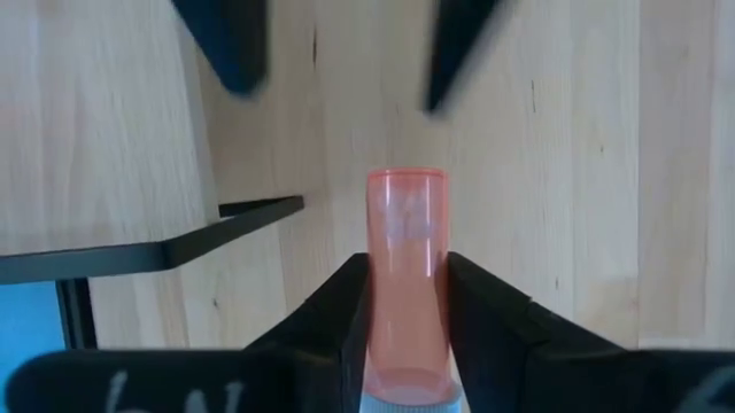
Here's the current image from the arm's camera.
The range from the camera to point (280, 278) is 31.3 centimeters.
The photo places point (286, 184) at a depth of 30.3 centimeters.
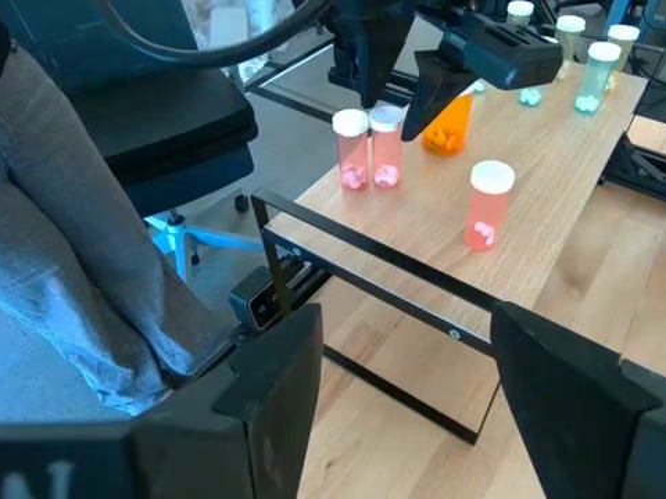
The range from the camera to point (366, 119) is 32.7 centimeters.
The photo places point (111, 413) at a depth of 122.0 centimeters.
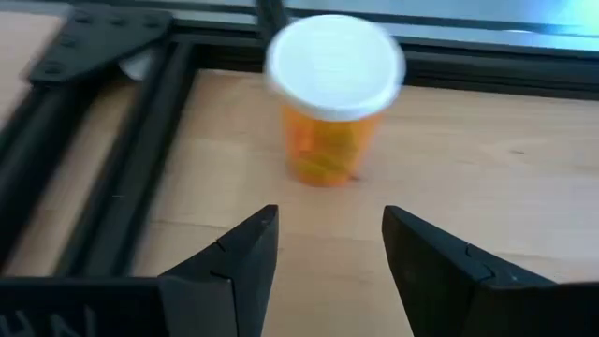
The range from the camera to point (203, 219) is 14.7 centimeters.
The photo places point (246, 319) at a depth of 7.0 centimeters.
